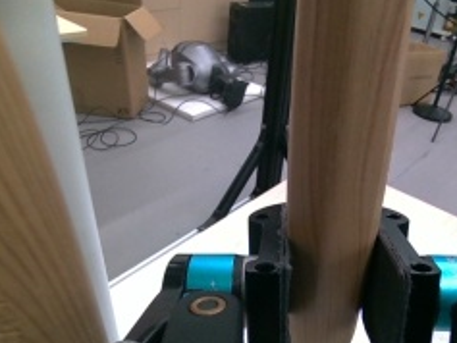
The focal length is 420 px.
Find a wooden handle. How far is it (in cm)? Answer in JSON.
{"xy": [353, 20], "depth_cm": 6.5}
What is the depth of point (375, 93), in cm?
7.1
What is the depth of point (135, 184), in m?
1.832
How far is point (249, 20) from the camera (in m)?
3.187
